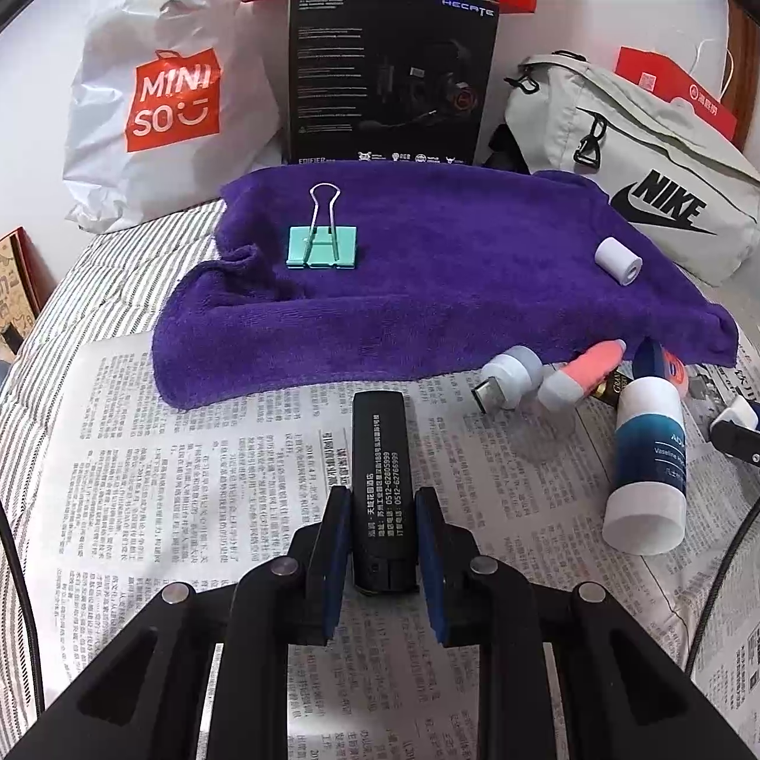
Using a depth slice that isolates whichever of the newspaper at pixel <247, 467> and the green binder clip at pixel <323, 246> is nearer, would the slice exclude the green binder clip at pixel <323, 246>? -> yes
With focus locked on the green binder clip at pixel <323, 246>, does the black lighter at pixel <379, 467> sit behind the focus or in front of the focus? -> in front of the focus
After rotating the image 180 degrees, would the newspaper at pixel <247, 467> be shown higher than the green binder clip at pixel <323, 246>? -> yes
